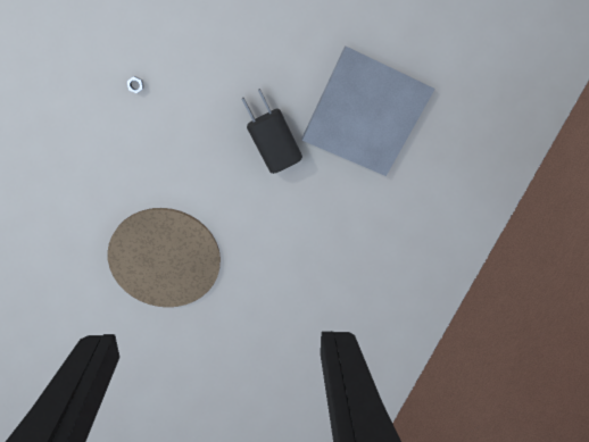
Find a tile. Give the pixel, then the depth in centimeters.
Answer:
(366, 111), 31.7 centimeters

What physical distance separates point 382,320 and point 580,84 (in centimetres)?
23.9

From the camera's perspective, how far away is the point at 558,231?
1084 millimetres

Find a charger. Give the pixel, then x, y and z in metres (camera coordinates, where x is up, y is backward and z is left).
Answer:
[273,139], at (0.057, -0.308, 0.015)

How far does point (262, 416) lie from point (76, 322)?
200 mm

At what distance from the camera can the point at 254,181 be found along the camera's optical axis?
1.114 feet

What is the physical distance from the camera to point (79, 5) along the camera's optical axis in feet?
0.918

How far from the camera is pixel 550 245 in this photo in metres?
1.099

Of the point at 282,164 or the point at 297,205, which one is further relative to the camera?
the point at 297,205

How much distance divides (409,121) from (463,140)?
0.048 metres

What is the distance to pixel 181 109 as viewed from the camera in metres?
0.313

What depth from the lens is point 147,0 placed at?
282 millimetres

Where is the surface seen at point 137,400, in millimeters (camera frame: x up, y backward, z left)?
(-173, -422, 152)

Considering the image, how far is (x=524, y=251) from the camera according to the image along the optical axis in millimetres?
1101

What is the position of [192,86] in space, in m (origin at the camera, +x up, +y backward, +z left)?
(0.095, -0.307, 0.072)

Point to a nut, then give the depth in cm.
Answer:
[130, 84], 29.9 cm

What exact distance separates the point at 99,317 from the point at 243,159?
0.631 ft

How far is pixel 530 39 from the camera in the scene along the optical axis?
1.025ft

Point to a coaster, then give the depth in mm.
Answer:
(164, 257), 356 mm
